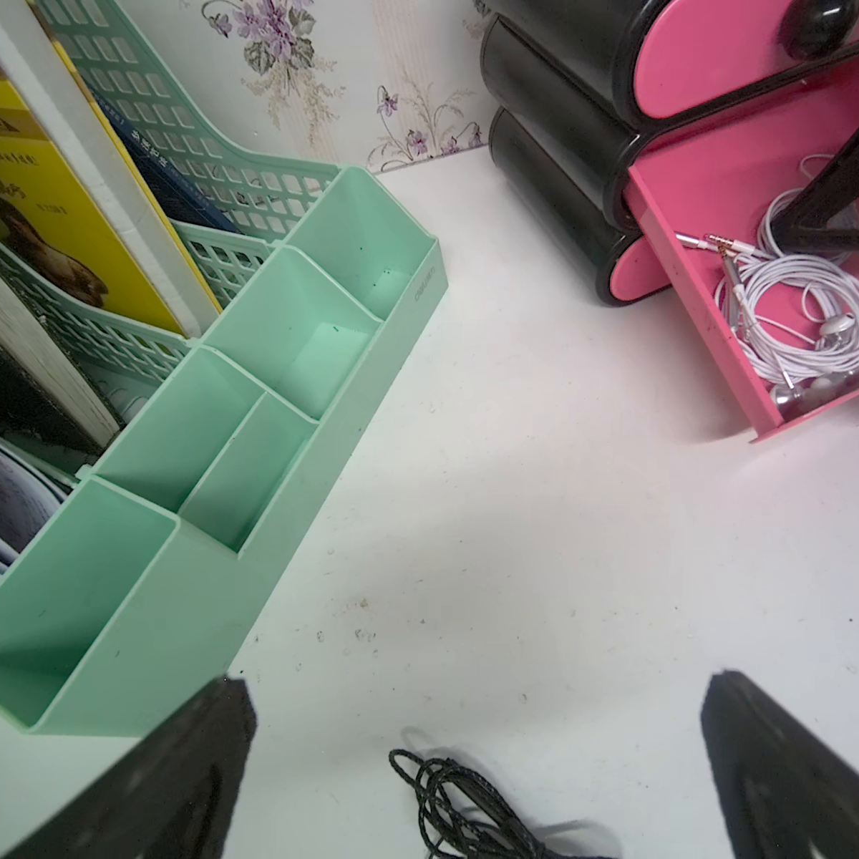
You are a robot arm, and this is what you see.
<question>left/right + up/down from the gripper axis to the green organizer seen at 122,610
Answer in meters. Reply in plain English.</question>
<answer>The sideways and vertical offset from the gripper's axis to the green organizer seen at 122,610 is 0.141 meters to the left and 0.060 meters down.</answer>
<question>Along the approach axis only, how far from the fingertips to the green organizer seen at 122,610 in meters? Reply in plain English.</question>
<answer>The approach depth from the fingertips to the green organizer seen at 122,610 is about 0.077 meters.</answer>
